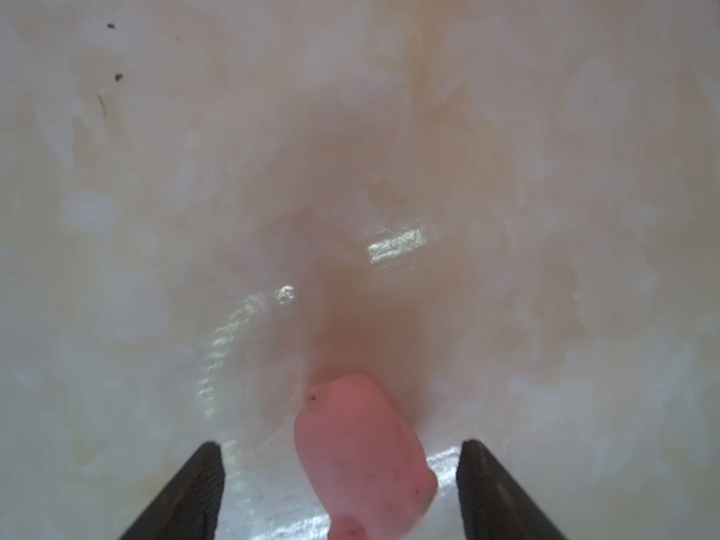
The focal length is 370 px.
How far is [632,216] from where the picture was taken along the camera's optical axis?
4.81 inches

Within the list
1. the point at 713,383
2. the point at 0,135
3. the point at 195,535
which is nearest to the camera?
the point at 195,535

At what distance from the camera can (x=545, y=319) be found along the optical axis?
12.4cm

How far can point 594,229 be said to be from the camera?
122 millimetres

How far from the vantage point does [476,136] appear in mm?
116

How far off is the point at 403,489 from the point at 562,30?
0.134 meters

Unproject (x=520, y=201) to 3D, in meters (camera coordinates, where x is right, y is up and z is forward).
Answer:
(0.050, 0.021, 0.119)

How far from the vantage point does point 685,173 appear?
4.80 inches

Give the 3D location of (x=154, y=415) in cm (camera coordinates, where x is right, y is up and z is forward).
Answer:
(-6.7, -4.4, 11.9)

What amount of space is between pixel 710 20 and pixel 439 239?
10.5 cm

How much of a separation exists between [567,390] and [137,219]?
14.7 cm

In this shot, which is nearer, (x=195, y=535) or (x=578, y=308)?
(x=195, y=535)

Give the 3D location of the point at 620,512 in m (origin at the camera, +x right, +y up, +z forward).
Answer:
(0.086, -0.075, 0.133)

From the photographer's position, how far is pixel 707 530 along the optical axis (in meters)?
0.135

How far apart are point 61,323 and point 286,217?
0.079 meters

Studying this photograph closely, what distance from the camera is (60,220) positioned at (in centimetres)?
11.1

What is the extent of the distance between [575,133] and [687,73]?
3.9 cm

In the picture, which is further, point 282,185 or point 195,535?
point 282,185

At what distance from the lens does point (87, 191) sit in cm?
11.0

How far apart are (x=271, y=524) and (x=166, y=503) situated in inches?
2.62

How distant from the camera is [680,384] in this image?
0.129 m

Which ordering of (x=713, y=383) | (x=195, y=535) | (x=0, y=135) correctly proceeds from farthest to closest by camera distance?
(x=713, y=383) → (x=0, y=135) → (x=195, y=535)
